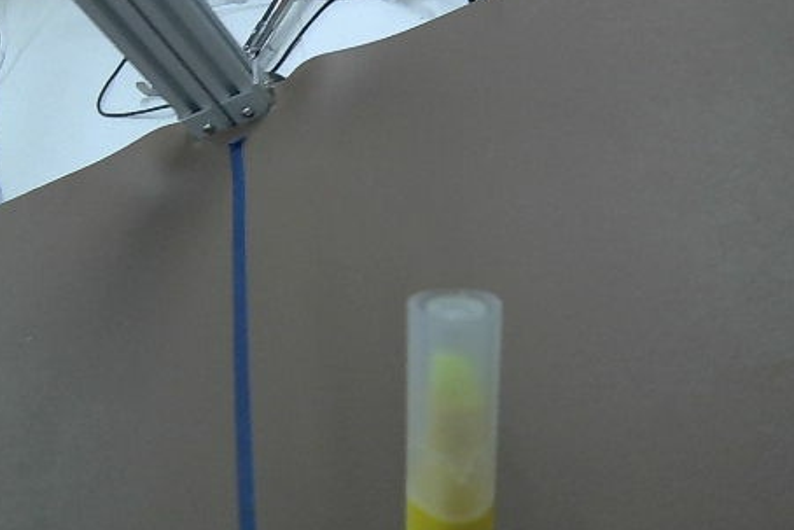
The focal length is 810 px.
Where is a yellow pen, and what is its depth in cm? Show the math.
Pixel: (452, 324)
Edges: (408, 468), (494, 469)
Size in pixels = √((494 - 408)² + (469 - 468)²) = 86 px
Actual size ≈ 1.5 cm
Depth = focal length × actual size / size in pixels = 810 × 1.5 / 86 = 14.1 cm
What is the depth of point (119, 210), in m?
0.60
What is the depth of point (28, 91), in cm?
99.2
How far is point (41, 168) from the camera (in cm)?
88.1
